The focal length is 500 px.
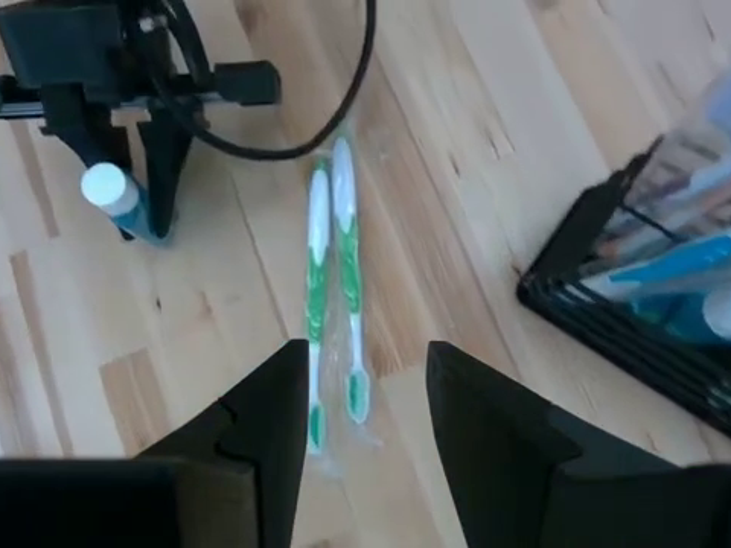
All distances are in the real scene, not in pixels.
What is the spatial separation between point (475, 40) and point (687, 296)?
204 mm

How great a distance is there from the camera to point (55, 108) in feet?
0.843

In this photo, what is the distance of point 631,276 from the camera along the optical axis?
21.8cm

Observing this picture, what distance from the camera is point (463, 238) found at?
0.312 metres

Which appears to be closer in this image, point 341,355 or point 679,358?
point 679,358

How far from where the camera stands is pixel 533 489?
63mm

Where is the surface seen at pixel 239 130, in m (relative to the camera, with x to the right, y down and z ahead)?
(-0.087, -0.099, 0.333)

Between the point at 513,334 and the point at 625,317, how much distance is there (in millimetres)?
77

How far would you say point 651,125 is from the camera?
1.019 ft

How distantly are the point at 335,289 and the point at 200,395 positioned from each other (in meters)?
0.113

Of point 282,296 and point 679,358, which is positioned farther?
point 282,296

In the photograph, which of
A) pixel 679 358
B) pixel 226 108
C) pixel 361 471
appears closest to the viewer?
pixel 679 358

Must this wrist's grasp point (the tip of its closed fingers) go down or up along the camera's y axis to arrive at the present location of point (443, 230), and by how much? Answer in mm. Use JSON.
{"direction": "up", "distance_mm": 46}

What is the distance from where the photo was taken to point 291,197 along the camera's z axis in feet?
1.066

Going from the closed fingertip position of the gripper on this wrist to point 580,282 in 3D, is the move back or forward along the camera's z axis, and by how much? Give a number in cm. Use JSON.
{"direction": "forward", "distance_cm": 12.8}

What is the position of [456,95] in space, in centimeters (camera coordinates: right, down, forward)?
(5.7, -11.5, 32.3)

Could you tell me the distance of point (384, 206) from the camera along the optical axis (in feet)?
1.046

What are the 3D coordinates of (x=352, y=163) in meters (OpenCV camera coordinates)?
(-0.009, -0.072, 0.324)

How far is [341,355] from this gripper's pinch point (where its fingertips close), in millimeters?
201

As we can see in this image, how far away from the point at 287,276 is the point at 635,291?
0.633 feet

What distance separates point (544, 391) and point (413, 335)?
0.082 metres

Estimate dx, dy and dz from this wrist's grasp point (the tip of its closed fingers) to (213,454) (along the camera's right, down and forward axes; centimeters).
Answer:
(-1.9, 0.3, -5.1)

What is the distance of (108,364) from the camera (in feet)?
1.059

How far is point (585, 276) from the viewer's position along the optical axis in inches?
9.20

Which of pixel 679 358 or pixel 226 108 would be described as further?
pixel 226 108

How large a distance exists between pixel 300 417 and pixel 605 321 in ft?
0.674

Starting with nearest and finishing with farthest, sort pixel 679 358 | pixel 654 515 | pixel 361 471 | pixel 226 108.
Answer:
pixel 654 515 < pixel 679 358 < pixel 361 471 < pixel 226 108
